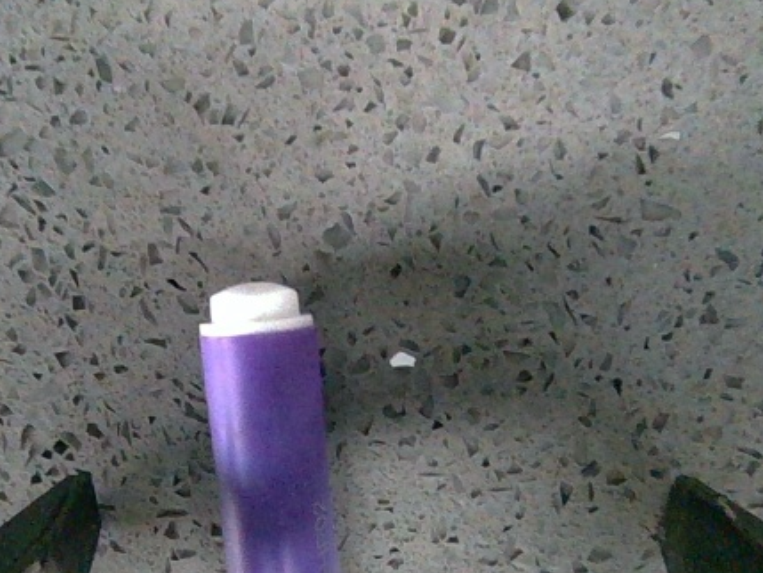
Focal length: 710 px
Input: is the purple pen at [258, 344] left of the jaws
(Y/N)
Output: Y
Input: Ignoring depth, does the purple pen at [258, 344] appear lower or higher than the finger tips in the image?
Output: higher
